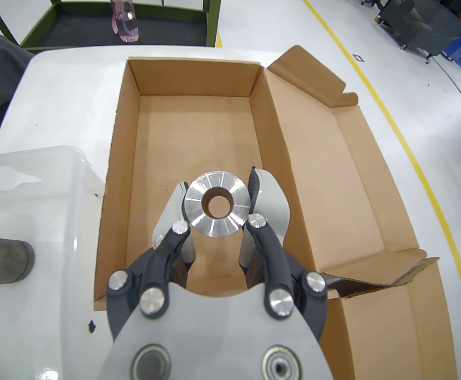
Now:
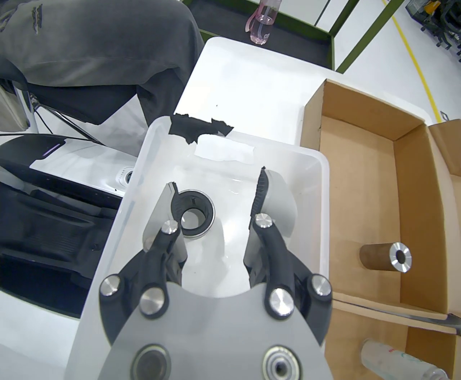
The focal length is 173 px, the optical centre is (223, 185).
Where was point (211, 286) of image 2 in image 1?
[45, 324]
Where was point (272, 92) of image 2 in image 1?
[101, 89]
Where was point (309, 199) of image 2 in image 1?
[83, 200]
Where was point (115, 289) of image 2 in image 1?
on the gripper
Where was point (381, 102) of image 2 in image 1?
[200, 60]
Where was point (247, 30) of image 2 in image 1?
[116, 31]
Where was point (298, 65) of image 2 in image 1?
[133, 51]
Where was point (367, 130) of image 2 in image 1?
[216, 95]
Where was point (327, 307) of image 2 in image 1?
on the gripper
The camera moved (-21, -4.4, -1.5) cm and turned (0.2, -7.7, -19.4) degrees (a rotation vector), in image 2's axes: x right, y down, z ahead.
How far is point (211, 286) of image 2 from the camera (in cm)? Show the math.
In image 1: (45, 324)
Lens distortion: too large to triangulate
Estimated depth ≈ 22.7 cm
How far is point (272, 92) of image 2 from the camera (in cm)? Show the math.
In image 1: (101, 89)
Lens distortion: too large to triangulate
Estimated depth ≈ 34.5 cm
